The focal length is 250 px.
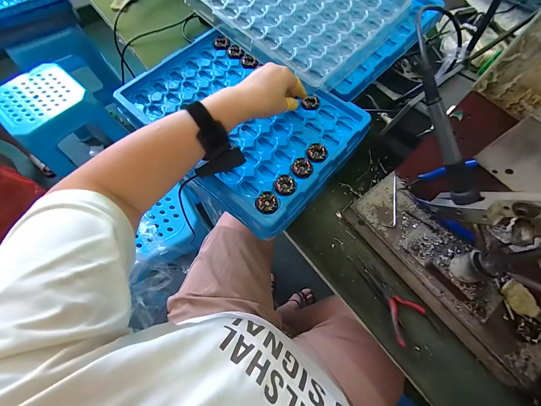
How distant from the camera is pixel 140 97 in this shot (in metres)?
0.456

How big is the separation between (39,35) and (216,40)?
3.557 ft

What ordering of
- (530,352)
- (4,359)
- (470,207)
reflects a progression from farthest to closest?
(530,352) > (470,207) > (4,359)

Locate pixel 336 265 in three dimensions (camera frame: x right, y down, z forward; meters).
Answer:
(0.105, 0.099, 0.398)

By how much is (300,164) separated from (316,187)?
4.4 centimetres

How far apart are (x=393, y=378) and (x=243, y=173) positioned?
46.9 centimetres

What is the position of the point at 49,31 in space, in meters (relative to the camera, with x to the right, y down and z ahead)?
(-0.934, -0.723, 1.058)

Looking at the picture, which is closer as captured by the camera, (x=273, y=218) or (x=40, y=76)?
(x=273, y=218)

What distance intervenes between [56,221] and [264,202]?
23.8 centimetres

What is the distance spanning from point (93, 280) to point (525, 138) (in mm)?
369

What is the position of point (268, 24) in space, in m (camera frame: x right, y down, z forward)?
(-0.004, -0.348, 0.488)

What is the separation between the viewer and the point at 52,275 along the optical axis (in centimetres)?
18.0

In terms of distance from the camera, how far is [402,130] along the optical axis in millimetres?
395

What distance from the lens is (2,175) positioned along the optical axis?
110.1 centimetres

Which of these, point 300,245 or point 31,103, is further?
point 31,103

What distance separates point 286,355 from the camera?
28.5cm

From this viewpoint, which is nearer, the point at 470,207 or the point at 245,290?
the point at 470,207

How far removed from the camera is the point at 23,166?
1.328 metres

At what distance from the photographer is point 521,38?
0.219 metres

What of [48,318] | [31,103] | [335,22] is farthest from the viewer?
[31,103]

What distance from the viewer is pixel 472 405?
32.5 cm

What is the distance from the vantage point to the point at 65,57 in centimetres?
117.7

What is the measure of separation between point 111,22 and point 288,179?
61.8cm
